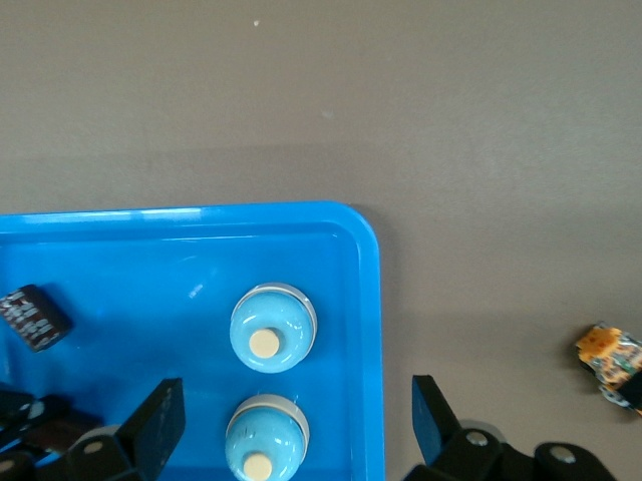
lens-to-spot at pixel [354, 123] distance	28cm
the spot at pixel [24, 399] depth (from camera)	29cm
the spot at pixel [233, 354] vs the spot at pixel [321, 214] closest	the spot at pixel [321, 214]
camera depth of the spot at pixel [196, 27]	28cm
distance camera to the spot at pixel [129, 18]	28cm
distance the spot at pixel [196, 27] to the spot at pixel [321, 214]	17cm
